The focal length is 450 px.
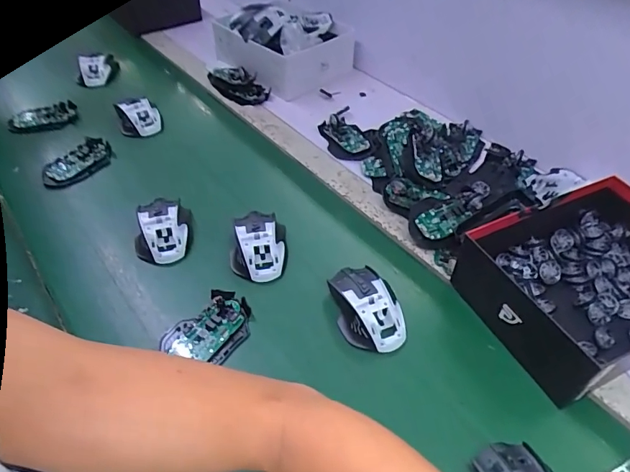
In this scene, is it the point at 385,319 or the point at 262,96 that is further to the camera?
the point at 262,96

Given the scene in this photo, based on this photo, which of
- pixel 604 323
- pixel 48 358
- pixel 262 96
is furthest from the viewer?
pixel 262 96

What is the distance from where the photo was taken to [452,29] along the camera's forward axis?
856 millimetres

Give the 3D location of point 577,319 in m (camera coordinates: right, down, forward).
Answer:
(0.299, 0.096, 0.517)

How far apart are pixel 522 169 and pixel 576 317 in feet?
0.920

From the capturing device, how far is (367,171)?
2.325 ft

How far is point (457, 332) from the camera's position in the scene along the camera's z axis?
1.705 ft

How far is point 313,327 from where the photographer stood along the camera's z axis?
52.4cm

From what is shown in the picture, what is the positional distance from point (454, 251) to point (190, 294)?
13.43 inches

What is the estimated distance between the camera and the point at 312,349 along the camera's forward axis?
0.508 meters

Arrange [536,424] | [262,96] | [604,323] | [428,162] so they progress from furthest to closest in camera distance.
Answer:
[262,96], [428,162], [604,323], [536,424]

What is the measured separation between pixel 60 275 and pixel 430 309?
462 millimetres

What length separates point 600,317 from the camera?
0.520 metres

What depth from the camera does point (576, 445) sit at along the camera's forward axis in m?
0.432

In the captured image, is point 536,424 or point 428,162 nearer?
point 536,424

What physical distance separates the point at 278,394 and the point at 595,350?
37.3 cm

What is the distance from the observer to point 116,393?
255 millimetres

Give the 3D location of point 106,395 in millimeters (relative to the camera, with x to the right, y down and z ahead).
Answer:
(-117, 89, 252)

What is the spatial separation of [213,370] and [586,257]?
50.2 cm

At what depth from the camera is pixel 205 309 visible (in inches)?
20.59

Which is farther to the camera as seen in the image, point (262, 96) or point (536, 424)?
point (262, 96)

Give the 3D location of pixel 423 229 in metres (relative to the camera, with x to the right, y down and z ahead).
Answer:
(0.144, -0.009, 0.601)

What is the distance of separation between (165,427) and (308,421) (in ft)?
0.287
